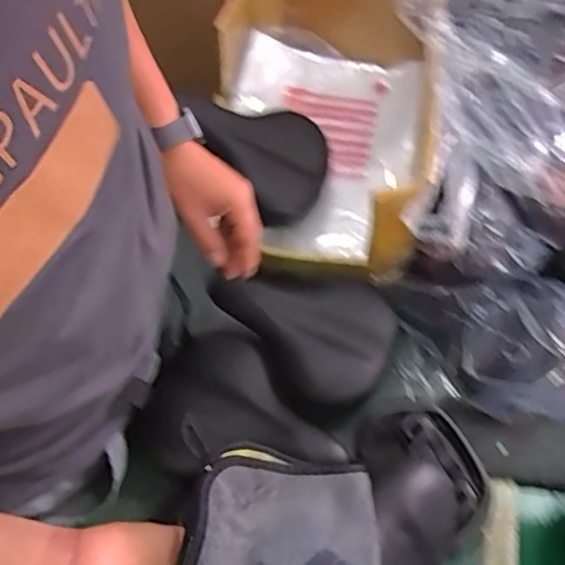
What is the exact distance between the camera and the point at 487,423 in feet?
2.435

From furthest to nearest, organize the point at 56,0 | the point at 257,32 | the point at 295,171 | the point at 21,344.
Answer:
the point at 257,32 > the point at 295,171 > the point at 21,344 > the point at 56,0

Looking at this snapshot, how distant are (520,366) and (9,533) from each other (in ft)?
1.882

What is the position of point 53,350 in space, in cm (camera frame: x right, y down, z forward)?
(-13.4, 4.1, 36.1)

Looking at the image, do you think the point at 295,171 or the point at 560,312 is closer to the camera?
the point at 560,312

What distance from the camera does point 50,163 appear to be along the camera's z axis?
289 mm

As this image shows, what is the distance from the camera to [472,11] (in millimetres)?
843

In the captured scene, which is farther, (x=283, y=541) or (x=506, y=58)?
(x=506, y=58)

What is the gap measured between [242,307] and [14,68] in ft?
1.756

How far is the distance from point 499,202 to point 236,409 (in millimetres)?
418

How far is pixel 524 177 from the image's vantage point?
72.2 centimetres

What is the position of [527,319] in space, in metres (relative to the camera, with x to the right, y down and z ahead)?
(0.294, 0.045, 0.694)

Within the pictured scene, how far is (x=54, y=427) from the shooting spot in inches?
19.47

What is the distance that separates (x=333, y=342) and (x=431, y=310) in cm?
16.0

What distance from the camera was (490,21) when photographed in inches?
32.74

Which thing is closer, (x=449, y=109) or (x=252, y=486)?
(x=252, y=486)

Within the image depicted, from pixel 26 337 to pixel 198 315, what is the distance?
53.2cm

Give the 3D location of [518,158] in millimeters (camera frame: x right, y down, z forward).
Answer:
(285, -149, 713)

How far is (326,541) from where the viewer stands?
15.66 inches

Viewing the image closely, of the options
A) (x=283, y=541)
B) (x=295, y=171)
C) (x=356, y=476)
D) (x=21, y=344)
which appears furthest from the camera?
(x=295, y=171)

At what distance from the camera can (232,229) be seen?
0.636m

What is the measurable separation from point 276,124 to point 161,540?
0.599 metres

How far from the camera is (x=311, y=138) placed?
0.857 m
